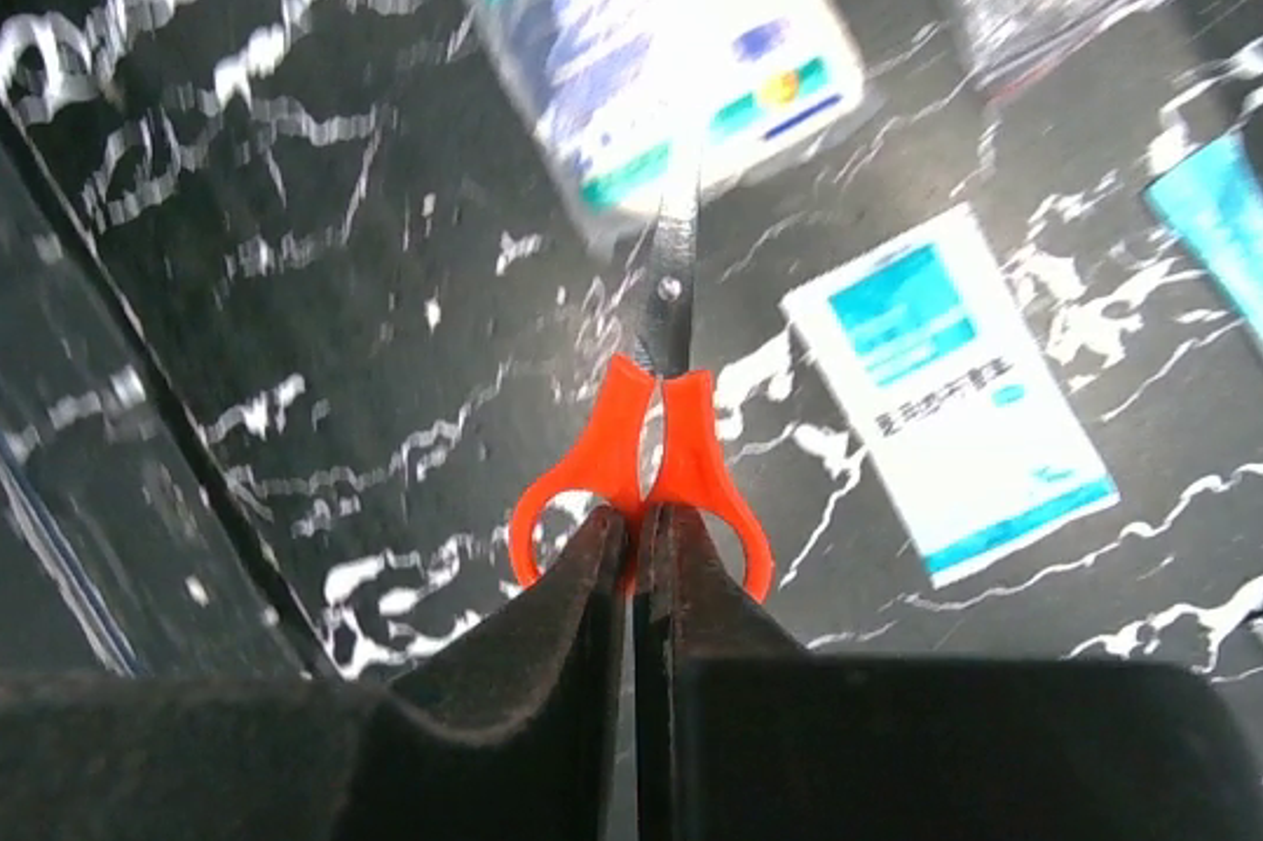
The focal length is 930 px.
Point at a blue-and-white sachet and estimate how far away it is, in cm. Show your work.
Position in the image: (943, 420)
Endpoints: (872, 251), (1025, 544)
Span in the image = √((1025 - 872)² + (544 - 251)²) = 331 px
Physical span ≈ 10.1 cm
Distance = focal length · physical span / span in the image = 930 · 10.1 / 331 = 28.4 cm
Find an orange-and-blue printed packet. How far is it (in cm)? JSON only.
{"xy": [643, 22], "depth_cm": 26.7}
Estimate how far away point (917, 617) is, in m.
0.29
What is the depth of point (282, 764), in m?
0.03
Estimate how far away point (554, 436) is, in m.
0.30
